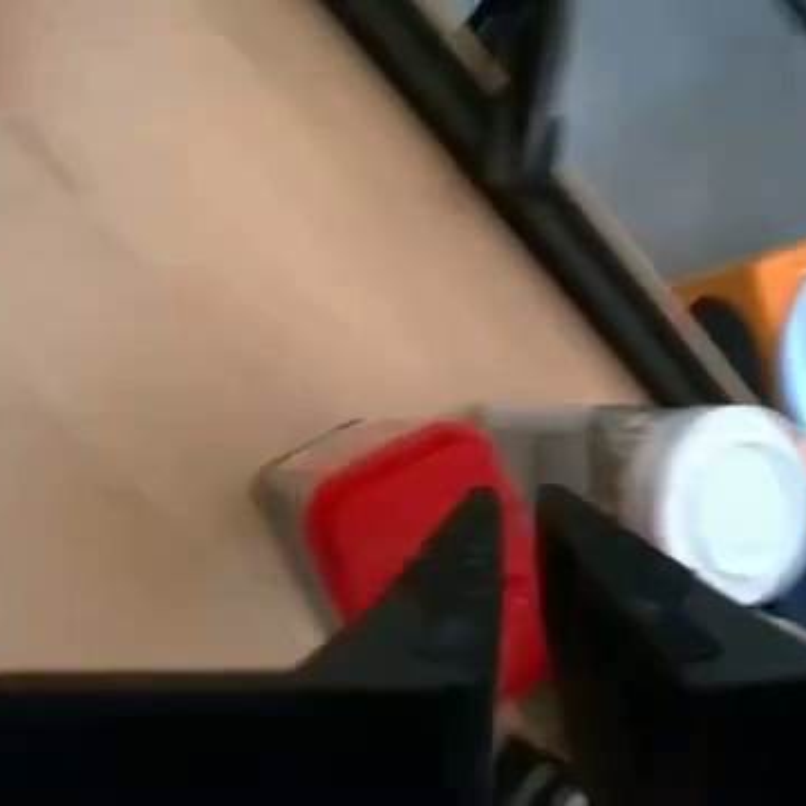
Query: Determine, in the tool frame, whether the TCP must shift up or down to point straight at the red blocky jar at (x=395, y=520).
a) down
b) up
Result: a)
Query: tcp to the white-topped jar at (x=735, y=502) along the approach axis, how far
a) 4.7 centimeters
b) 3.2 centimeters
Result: a)
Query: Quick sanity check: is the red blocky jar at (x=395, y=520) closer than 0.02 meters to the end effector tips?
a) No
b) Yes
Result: a)
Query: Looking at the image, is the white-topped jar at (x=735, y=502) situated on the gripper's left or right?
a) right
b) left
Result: a)
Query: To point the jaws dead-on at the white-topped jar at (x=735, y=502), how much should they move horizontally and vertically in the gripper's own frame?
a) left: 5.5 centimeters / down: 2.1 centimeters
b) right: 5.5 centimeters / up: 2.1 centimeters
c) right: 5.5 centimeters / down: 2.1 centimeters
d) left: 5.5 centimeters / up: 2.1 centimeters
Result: c)
